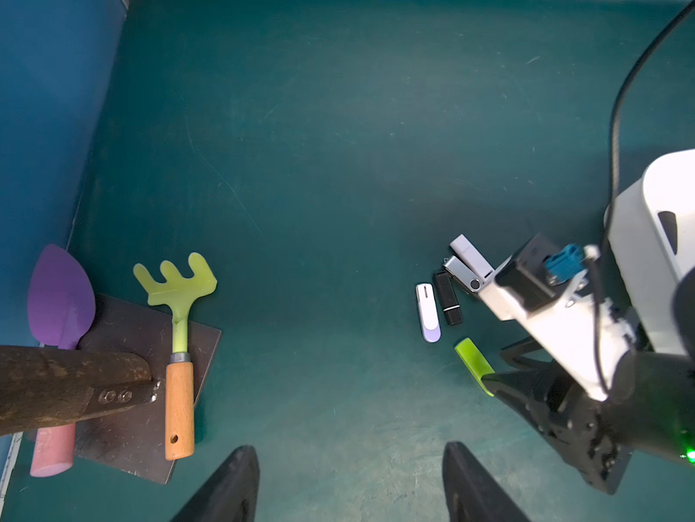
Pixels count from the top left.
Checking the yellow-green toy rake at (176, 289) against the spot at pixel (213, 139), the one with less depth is the yellow-green toy rake at (176, 289).
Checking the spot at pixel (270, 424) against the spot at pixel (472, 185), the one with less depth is the spot at pixel (270, 424).
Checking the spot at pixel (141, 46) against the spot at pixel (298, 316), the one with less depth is the spot at pixel (298, 316).
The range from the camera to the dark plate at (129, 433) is 279 millimeters.
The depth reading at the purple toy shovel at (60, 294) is 305 millimeters.
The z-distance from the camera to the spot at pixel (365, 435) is 279 millimeters.
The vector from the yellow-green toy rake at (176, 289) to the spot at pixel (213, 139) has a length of 177 millimeters.
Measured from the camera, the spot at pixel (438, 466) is 272 millimeters away.
